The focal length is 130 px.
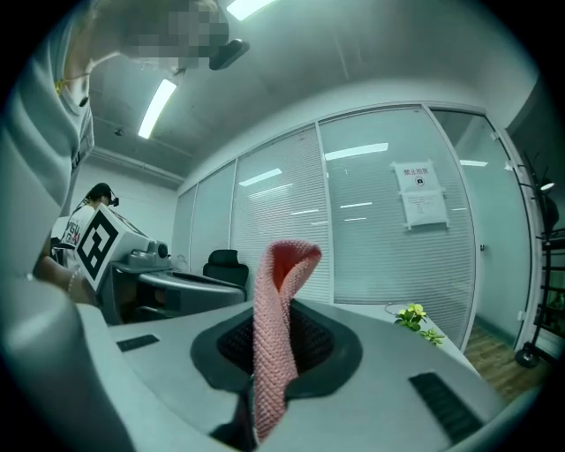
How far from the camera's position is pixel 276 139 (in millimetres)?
1254

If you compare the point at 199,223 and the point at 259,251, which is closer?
the point at 259,251

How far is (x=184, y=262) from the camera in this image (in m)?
1.986

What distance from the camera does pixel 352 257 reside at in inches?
32.30

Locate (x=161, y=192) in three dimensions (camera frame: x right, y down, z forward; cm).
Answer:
(-263.2, -82.2, 227.5)

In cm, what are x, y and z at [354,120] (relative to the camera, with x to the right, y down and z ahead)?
(62.4, -94.8, 88.4)

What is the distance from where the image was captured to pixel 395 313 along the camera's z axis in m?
0.506

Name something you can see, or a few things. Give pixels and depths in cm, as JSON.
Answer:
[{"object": "cloth", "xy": [275, 327], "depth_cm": 6.5}]

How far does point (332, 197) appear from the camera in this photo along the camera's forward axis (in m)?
0.933

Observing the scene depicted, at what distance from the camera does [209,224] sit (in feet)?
5.464

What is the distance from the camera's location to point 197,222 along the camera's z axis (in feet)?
6.100

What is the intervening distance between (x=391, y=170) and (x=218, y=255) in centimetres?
161.2

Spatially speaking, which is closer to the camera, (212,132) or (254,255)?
(254,255)

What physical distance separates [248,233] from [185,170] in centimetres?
255.4

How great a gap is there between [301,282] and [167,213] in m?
3.396

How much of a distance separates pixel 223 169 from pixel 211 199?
0.463 metres

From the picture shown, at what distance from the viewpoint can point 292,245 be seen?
103 millimetres

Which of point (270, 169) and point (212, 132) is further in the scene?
point (212, 132)
